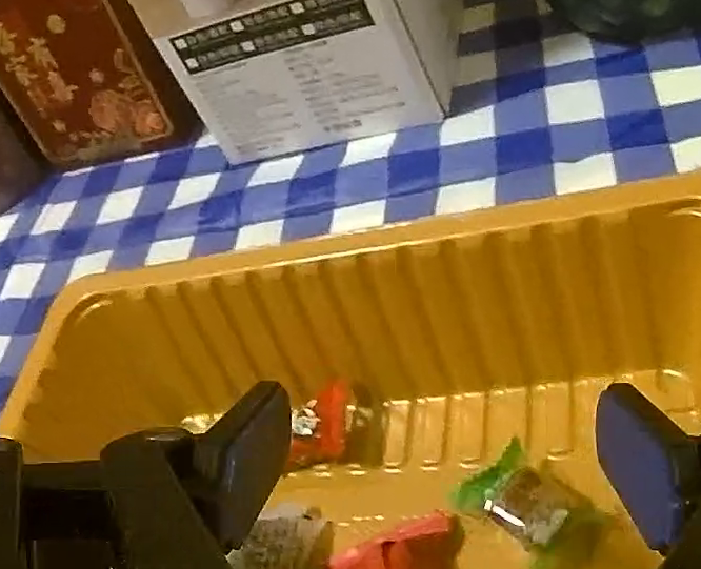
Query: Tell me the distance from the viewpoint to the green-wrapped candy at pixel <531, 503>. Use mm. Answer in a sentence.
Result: It's 231 millimeters away.
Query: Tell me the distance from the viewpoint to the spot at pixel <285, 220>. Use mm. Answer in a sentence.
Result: It's 396 millimeters away.
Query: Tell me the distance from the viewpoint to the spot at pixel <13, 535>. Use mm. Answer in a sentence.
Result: It's 72 millimeters away.
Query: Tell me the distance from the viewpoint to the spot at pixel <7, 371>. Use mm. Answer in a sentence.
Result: It's 401 millimeters away.
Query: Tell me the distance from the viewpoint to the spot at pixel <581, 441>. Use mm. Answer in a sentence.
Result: It's 255 millimeters away.
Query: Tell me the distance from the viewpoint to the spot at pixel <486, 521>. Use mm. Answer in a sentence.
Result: It's 250 millimeters away.
